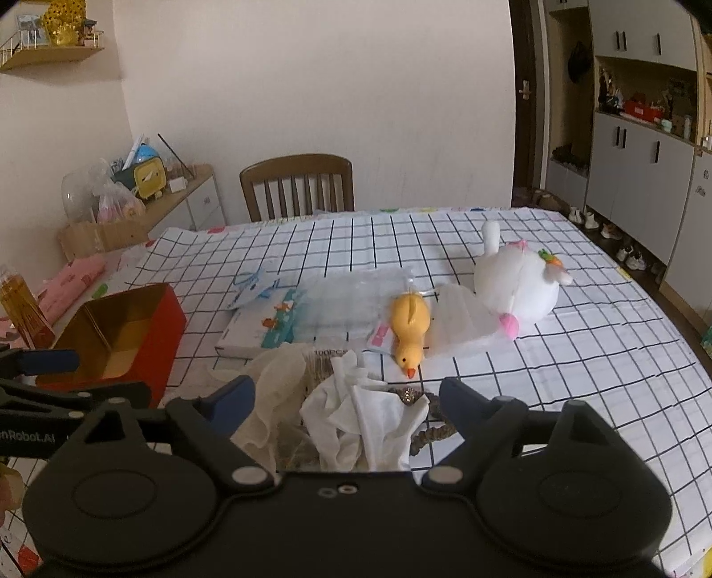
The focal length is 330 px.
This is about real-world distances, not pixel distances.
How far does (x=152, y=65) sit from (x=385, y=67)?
0.934 m

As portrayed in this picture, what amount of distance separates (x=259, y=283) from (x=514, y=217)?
50.9cm

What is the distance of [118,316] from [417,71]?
4.016 ft

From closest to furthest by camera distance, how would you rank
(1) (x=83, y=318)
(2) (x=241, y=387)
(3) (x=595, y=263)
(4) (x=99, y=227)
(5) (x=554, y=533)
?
1. (5) (x=554, y=533)
2. (2) (x=241, y=387)
3. (1) (x=83, y=318)
4. (3) (x=595, y=263)
5. (4) (x=99, y=227)

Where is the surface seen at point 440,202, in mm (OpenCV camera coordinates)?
(382, -430, 1329)

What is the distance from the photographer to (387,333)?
1.186 feet

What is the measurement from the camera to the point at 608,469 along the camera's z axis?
47 millimetres

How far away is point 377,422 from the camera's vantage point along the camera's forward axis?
252mm

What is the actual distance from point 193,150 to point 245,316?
1.108 m

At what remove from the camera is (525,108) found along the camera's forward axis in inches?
91.81

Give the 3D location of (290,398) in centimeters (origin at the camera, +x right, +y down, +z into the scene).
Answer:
(-5.6, 8.8, 29.8)

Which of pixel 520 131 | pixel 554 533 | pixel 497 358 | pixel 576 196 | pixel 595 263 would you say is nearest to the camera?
pixel 554 533

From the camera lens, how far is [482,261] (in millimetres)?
366

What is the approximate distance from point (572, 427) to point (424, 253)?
0.458 m

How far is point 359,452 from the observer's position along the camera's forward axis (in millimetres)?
240

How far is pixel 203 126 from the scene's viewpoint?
3.563 ft

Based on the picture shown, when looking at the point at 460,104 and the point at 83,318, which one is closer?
the point at 83,318

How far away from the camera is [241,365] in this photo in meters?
0.353

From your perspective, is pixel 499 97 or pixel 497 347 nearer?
pixel 497 347

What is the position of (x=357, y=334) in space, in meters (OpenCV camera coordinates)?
(0.008, 0.035, 0.378)

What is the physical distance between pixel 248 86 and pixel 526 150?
2.646 metres

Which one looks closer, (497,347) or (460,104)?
(497,347)

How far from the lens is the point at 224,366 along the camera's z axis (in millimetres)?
353
